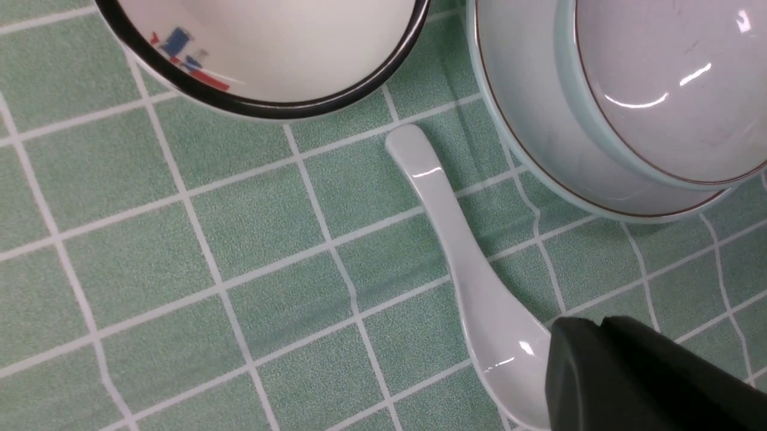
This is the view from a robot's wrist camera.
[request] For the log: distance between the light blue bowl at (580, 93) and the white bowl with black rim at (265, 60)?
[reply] Around 12.4 centimeters
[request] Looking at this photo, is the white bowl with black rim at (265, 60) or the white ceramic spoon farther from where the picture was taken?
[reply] The white ceramic spoon
